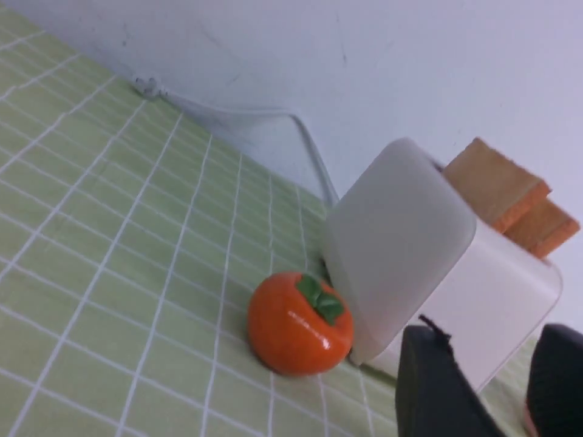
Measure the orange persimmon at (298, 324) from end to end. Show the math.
True size ≈ 8.5 cm
Opposite edges: (247, 324), (353, 324)
Apparent size = 353 - 247 = 106 px
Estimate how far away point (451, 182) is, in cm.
53.6
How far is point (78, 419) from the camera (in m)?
0.28
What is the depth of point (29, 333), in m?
0.30
